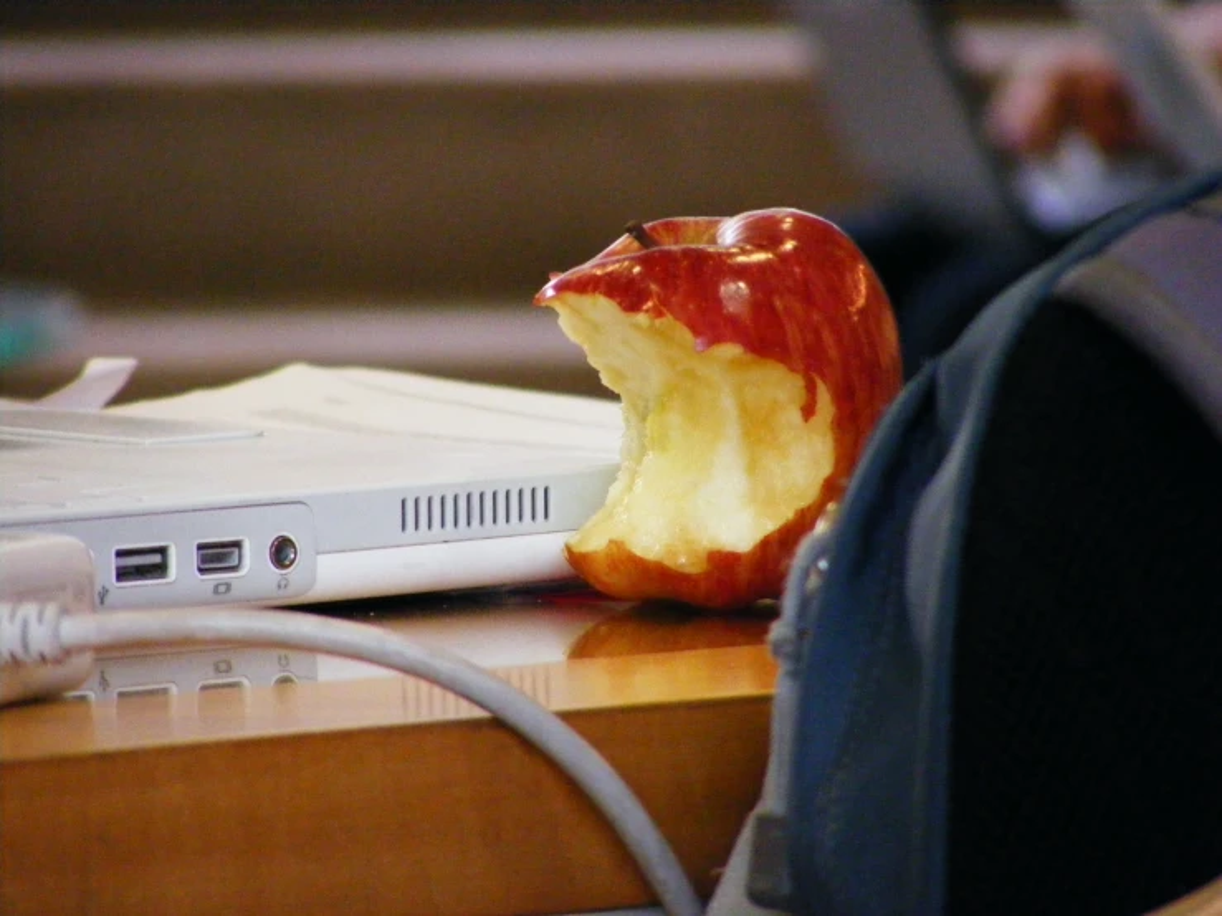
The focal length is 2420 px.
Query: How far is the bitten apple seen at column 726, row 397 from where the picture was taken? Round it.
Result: About 50 cm
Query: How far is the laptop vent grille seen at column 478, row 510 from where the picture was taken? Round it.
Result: About 51 cm
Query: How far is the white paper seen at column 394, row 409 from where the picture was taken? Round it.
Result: About 62 cm
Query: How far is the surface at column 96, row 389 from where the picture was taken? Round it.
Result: About 63 cm
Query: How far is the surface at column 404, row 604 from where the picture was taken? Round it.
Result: About 52 cm
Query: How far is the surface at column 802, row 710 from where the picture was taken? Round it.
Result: About 39 cm
